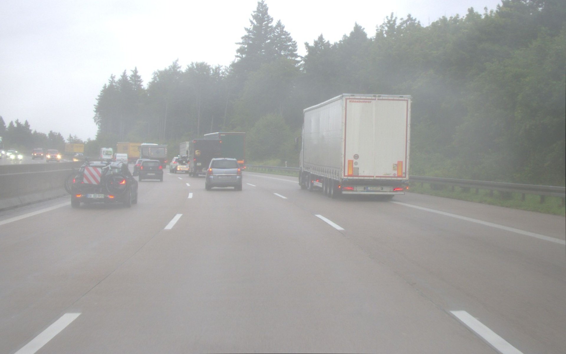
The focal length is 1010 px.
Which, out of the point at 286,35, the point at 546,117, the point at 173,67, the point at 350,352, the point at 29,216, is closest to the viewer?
the point at 350,352

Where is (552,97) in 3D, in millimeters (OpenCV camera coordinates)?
(12023, -3340, 44699)

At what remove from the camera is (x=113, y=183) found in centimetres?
2860

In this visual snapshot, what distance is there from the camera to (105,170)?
28.3m

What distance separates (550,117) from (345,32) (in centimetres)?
1242

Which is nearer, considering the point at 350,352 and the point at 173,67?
the point at 350,352

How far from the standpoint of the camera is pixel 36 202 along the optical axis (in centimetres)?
2821

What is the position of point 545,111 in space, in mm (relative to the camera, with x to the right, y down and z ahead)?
(11628, -2725, 44375)

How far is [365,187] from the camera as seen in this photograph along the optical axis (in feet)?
120

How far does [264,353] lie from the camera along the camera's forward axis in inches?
319

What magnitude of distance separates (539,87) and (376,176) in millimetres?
12008

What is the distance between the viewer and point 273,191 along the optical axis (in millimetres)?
36629

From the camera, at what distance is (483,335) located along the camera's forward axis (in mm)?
8978

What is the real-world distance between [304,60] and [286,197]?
4.96m

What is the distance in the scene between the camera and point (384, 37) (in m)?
36.2

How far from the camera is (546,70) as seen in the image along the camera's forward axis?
145 feet

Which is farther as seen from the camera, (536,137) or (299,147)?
(536,137)

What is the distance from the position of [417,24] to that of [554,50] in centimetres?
1452

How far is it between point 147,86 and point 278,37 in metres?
8.85

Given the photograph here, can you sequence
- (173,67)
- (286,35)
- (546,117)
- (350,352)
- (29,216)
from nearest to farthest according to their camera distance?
(350,352)
(29,216)
(173,67)
(286,35)
(546,117)

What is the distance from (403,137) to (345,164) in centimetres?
229

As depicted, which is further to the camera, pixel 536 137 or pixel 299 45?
pixel 536 137

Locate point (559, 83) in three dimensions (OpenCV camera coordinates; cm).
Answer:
(1222, -390, 4427)
